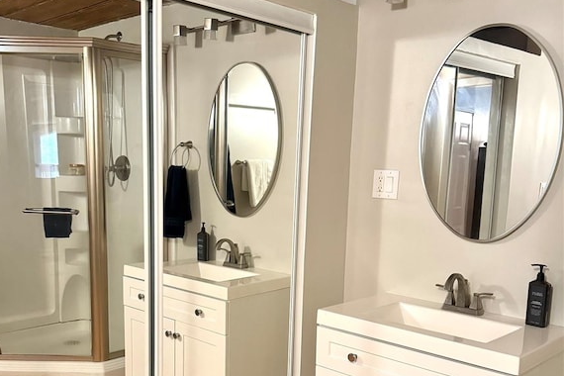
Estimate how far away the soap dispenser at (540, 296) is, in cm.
220.5
